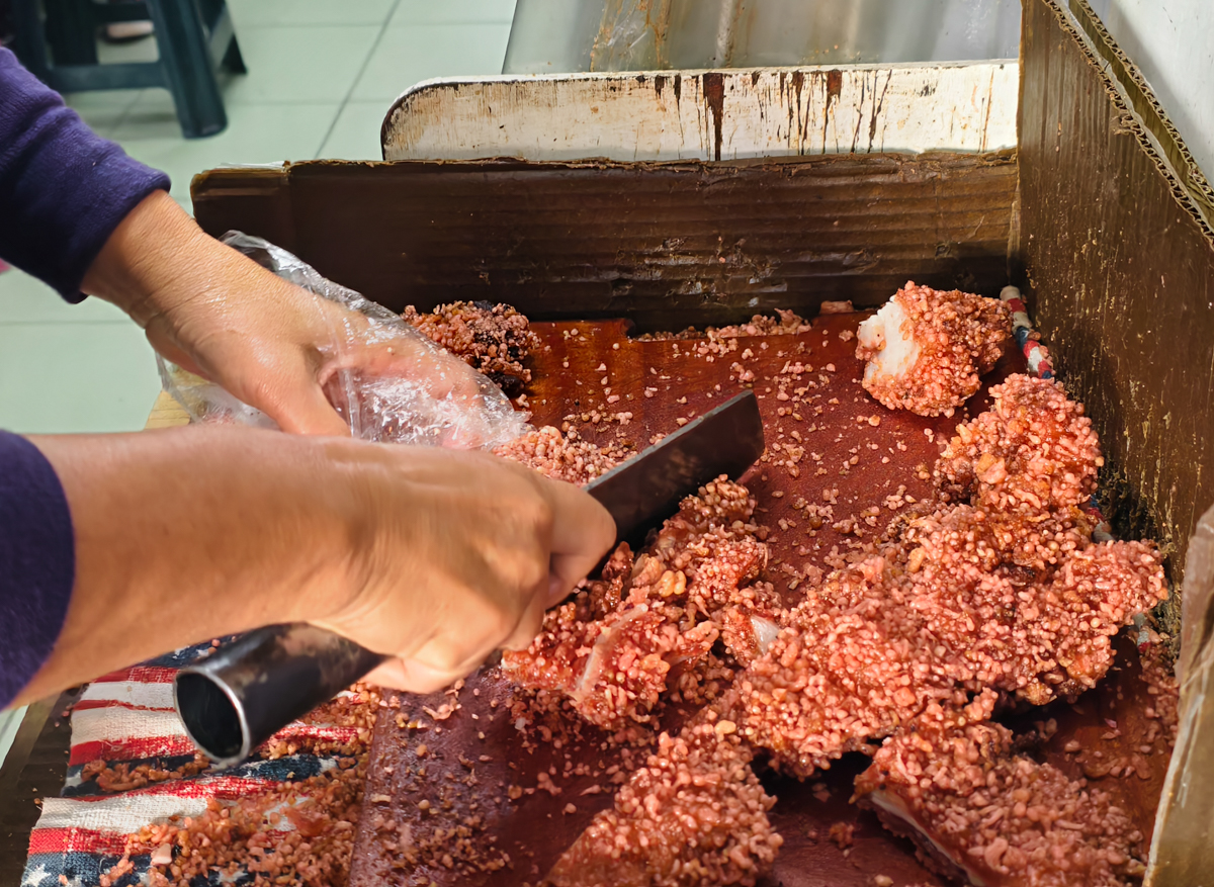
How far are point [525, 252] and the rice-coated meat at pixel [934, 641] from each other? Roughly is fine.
The distance separating point [525, 252] and the rice-coated meat at pixel [934, 641] is roughly 38 centimetres.
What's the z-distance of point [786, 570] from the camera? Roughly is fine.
Point [786, 570] is at a depth of 71 centimetres.
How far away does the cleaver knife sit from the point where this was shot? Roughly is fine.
In this image, the depth of the cleaver knife is roughly 52 centimetres.
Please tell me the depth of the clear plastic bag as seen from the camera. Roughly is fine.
The distance between the lens and the clear plastic bag is 78 centimetres.
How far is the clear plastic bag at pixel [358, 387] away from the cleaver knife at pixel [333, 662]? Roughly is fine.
The clear plastic bag at pixel [358, 387] and the cleaver knife at pixel [333, 662] are 29 centimetres apart.
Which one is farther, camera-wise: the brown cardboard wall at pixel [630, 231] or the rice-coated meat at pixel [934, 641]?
Of the brown cardboard wall at pixel [630, 231] and the rice-coated meat at pixel [934, 641], the more distant from the viewpoint is the brown cardboard wall.
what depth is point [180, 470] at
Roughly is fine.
The camera is separated from point [180, 470] by 46 centimetres.
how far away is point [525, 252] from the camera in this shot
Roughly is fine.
Measured from the camera, point [525, 252] is 87 centimetres away.
